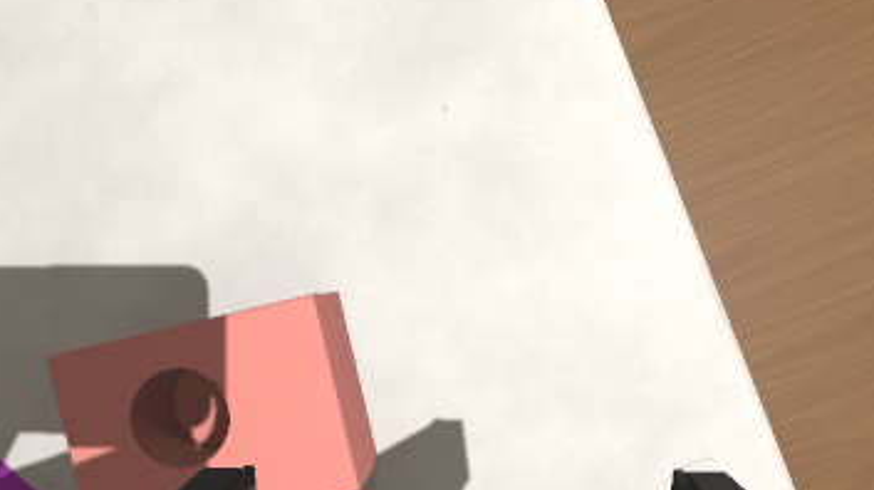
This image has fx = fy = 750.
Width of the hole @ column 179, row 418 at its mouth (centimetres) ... 2 centimetres
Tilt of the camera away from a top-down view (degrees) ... 5 deg
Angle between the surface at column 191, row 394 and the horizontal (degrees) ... 1 deg
